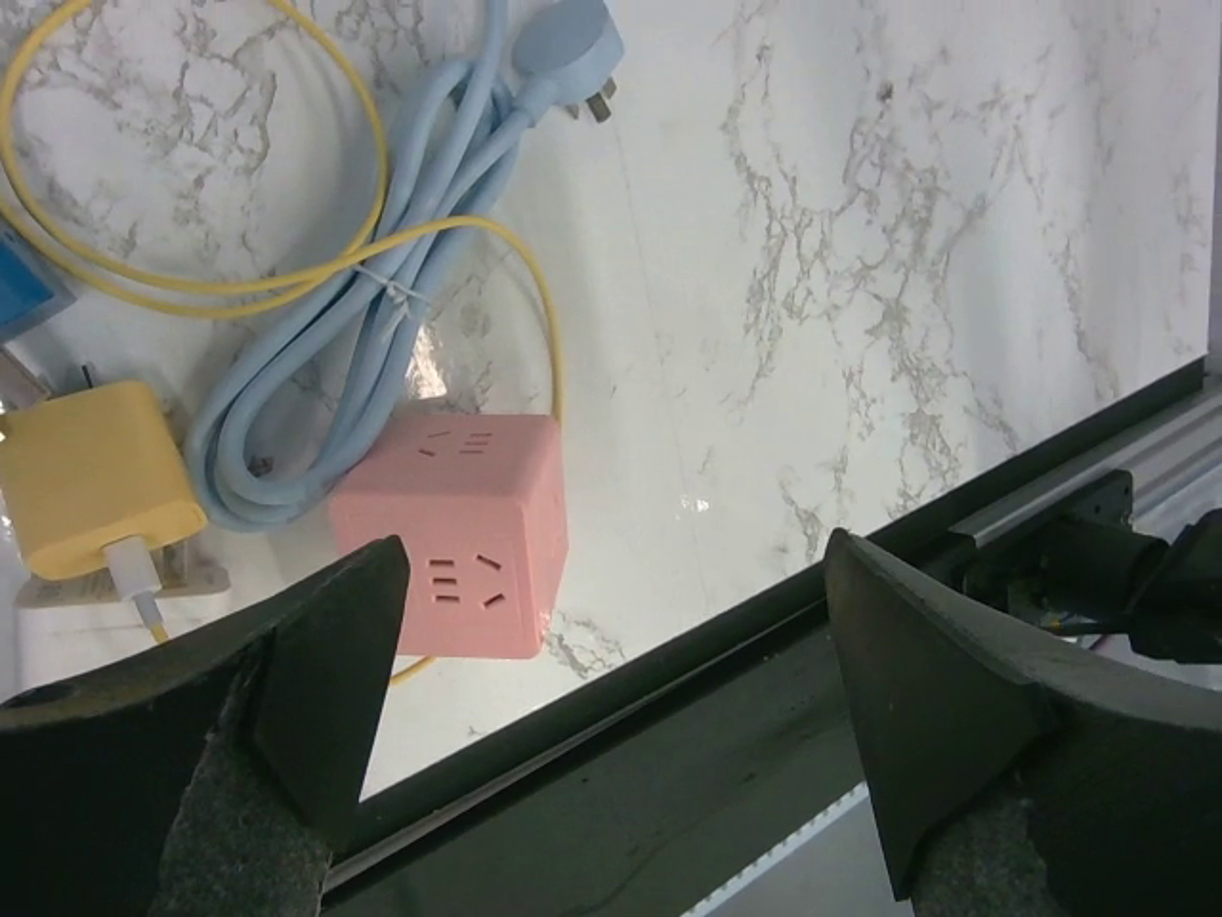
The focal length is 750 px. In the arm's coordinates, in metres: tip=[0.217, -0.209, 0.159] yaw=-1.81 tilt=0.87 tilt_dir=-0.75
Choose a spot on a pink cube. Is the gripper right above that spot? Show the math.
Pink cube: at (468, 486)
Where the gripper would land: (491, 497)
Error right in the picture ≈ -0.004 m
Error up in the picture ≈ 0.002 m
Picture right, in the arm's axes = (cos(yaw), sin(yaw)) = (cos(-1.81), sin(-1.81)) = (-0.237, -0.972)
Picture up, in the arm's axes = (-sin(yaw), cos(yaw)) = (0.972, -0.237)
Move = error right × picture right + error up × picture up = -0.004 × (-0.237, -0.972) + 0.002 × (0.972, -0.237) = (0.003, 0.003) m
Goal = tip + move = (0.217, -0.209) + (0.003, 0.003) = (0.220, -0.206) m
Distance to move = √(0.003² + 0.003²) = 0.004 m
Lined up (within 0.02 m)? 0.004 < 0.02, so yes
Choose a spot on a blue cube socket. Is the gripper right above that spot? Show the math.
Blue cube socket: at (35, 295)
Where the gripper would land: (491, 497)
Error right in the picture ≈ -0.101 m
Error up in the picture ≈ 0.054 m
Picture right, in the arm's axes = (cos(yaw), sin(yaw)) = (cos(-1.81), sin(-1.81)) = (-0.237, -0.972)
Picture up, in the arm's axes = (-sin(yaw), cos(yaw)) = (0.972, -0.237)
Move = error right × picture right + error up × picture up = -0.101 × (-0.237, -0.972) + 0.054 × (0.972, -0.237) = (0.076, 0.085) m
Goal = tip + move = (0.217, -0.209) + (0.076, 0.085) = (0.293, -0.124) m
Distance to move = √(0.076² + 0.085²) = 0.114 m
Lined up (within 0.02 m)? 0.114 ≥ 0.02, so no
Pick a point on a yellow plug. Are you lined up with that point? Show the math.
Yellow plug: at (96, 478)
Where the gripper would land: (491, 497)
Error right in the picture ≈ -0.095 m
Error up in the picture ≈ 0.007 m
Picture right, in the arm's axes = (cos(yaw), sin(yaw)) = (cos(-1.81), sin(-1.81)) = (-0.237, -0.972)
Picture up, in the arm's axes = (-sin(yaw), cos(yaw)) = (0.972, -0.237)
Move = error right × picture right + error up × picture up = -0.095 × (-0.237, -0.972) + 0.007 × (0.972, -0.237) = (0.029, 0.091) m
Goal = tip + move = (0.217, -0.209) + (0.029, 0.091) = (0.246, -0.118) m
Distance to move = √(0.029² + 0.091²) = 0.096 m
Lined up (within 0.02 m)? 0.096 ≥ 0.02, so no
